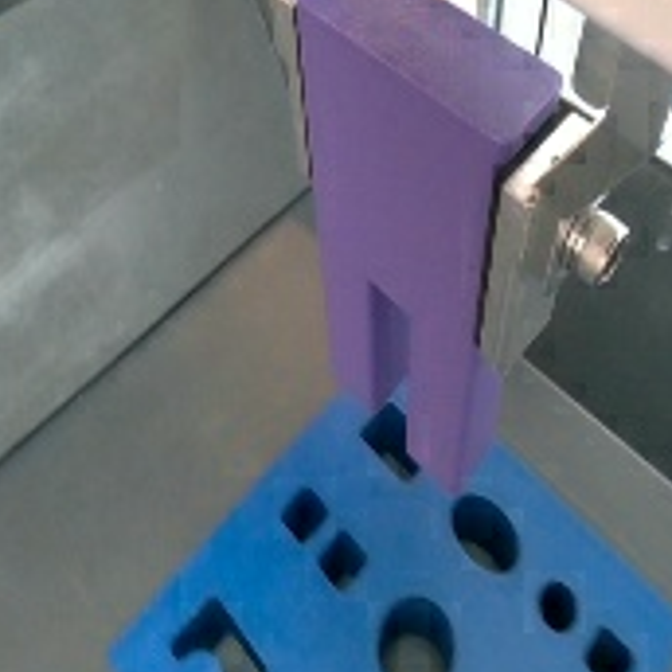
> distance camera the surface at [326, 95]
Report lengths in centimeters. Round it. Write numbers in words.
fourteen centimetres
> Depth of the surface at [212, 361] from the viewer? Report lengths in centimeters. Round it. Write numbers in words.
forty-nine centimetres
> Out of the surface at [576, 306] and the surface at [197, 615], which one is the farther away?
the surface at [576, 306]
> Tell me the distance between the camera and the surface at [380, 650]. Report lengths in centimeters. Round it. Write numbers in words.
thirty-five centimetres
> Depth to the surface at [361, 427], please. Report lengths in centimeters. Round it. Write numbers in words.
forty centimetres
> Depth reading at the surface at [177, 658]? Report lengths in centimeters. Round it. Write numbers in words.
thirty-five centimetres
